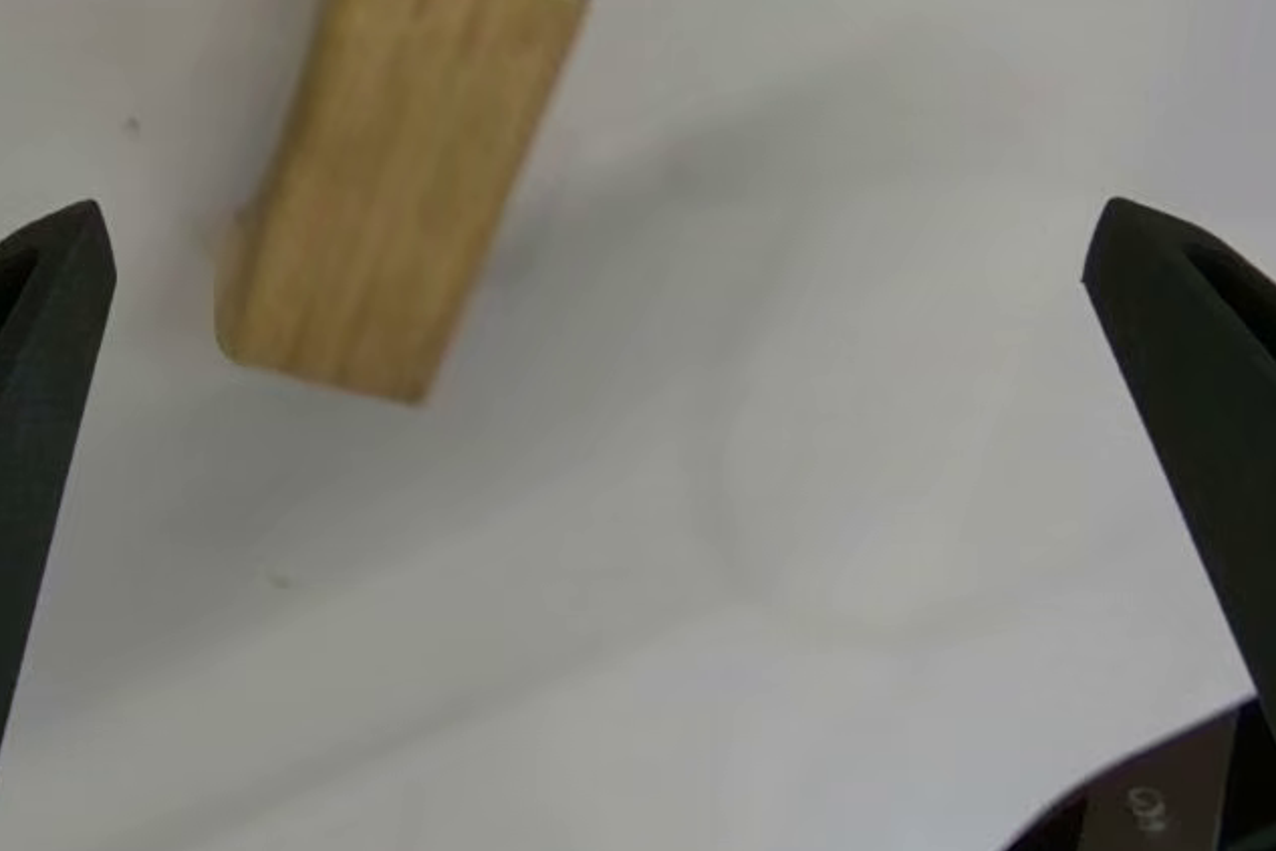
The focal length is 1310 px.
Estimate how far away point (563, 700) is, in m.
0.249
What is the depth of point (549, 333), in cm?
21.2
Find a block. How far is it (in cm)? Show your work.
Pixel: (402, 142)
Endpoints: (286, 118), (509, 197)
Span in the image = √((509 - 286)² + (197 - 118)²) = 237 px
Actual span ≈ 2.9 cm
Depth = focal length × actual span / span in the image = 1310 × 2.9 / 237 = 16.0 cm
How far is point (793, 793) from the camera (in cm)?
27.5
